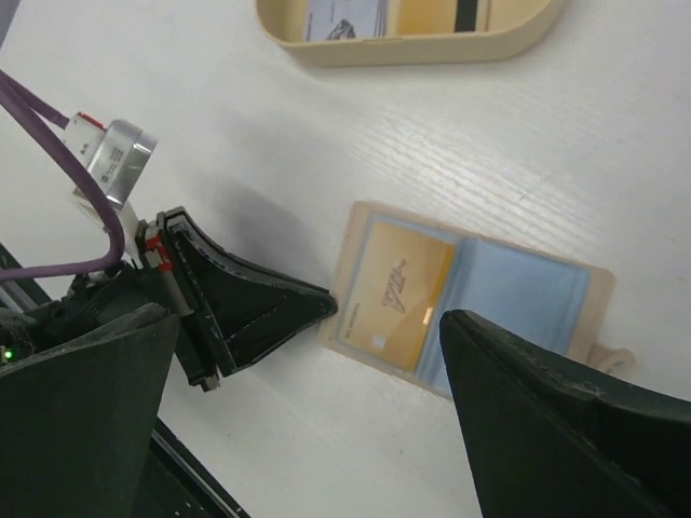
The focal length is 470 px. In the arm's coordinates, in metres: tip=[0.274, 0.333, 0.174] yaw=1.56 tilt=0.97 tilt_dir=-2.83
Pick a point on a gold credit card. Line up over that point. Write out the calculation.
Gold credit card: pixel (404, 264)
Spot straight below the gripper: (419, 292)
Gap right in the image ≈ -0.010 m
Gap up in the image ≈ 0.018 m
Image right, in the arm's axes = (cos(yaw), sin(yaw)) = (cos(1.56), sin(1.56)) = (0.011, 1.000)
Image up, in the arm's axes = (-sin(yaw), cos(yaw)) = (-1.000, 0.011)
Move = gap right · image right + gap up · image up = -0.010 · (0.011, 1.000) + 0.018 · (-1.000, 0.011) = (-0.018, -0.010) m
Target = tip + move = (0.274, 0.333) + (-0.018, -0.010) = (0.256, 0.323) m
Distance to move = √((-0.018)² + (-0.010)²) = 0.021 m
Already lined up (within 0.02 m)? 0.021 ≥ 0.02, so no
